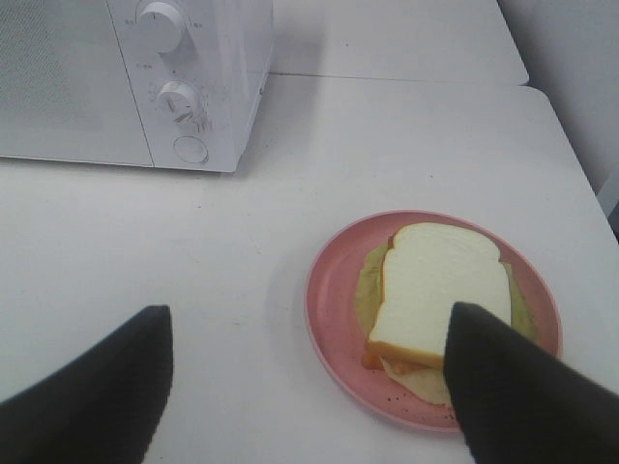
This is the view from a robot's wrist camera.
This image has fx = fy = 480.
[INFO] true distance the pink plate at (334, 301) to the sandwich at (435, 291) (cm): 9.3
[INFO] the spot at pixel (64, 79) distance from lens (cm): 47.5
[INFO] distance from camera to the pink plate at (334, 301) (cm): 43.5
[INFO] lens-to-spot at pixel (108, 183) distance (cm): 55.0
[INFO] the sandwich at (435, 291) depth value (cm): 38.9
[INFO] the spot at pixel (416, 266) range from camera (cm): 40.6
